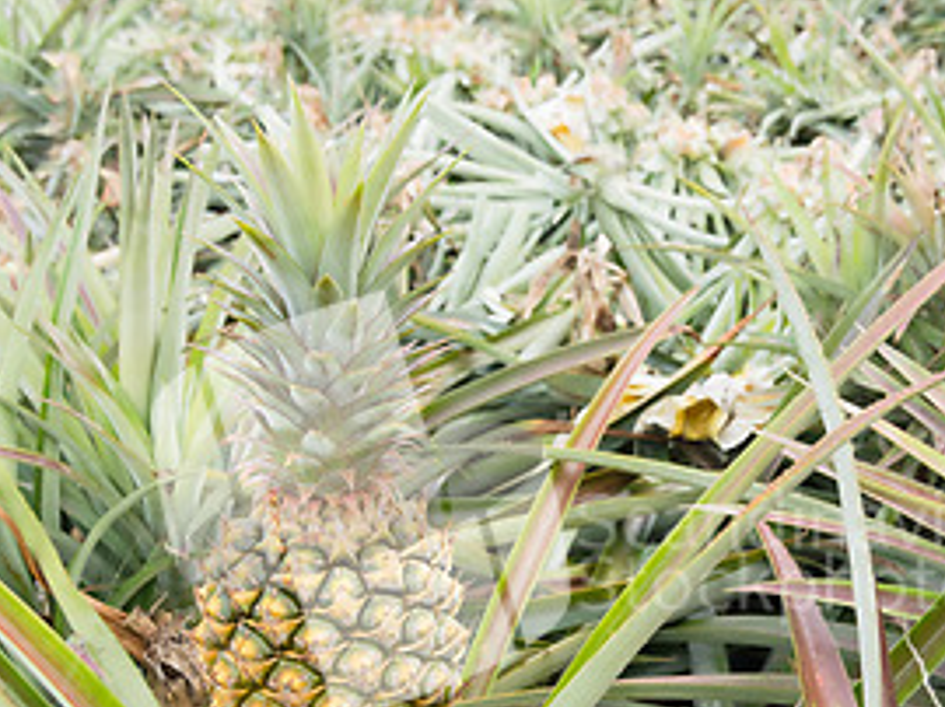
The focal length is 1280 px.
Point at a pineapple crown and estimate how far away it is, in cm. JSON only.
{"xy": [323, 404], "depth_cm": 53.8}
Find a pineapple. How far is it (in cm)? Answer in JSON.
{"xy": [327, 516], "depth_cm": 53.8}
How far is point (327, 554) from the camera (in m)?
0.535
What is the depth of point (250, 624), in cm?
53.6
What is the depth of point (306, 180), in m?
0.545
